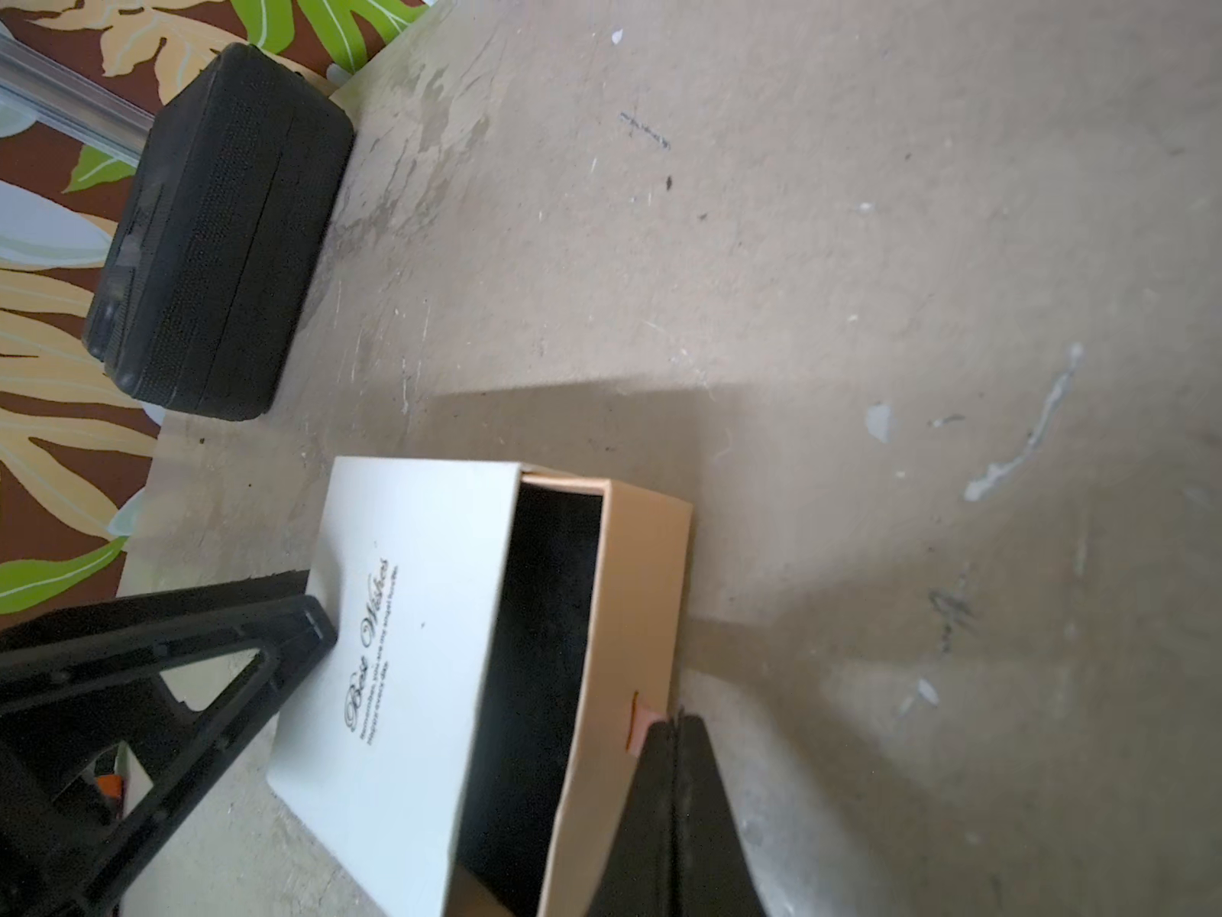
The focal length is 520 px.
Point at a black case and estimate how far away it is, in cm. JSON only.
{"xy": [216, 243], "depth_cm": 27.3}
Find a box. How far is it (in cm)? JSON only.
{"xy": [496, 578], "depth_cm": 10.9}
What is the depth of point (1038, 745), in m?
0.082
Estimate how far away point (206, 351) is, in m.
0.278
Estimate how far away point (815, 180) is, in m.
0.125
